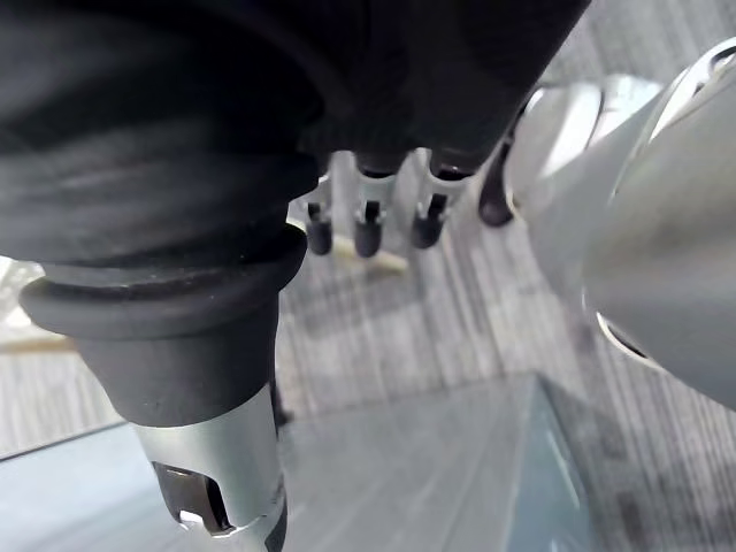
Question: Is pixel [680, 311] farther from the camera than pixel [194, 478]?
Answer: Yep

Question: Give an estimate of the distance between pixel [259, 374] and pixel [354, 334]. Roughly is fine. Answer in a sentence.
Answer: It's about 26 inches.

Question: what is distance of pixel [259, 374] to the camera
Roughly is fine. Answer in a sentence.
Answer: The depth is 3 inches.

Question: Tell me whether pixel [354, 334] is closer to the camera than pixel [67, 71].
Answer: Nope

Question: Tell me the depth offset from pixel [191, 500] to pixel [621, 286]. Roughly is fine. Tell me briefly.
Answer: 3 inches.

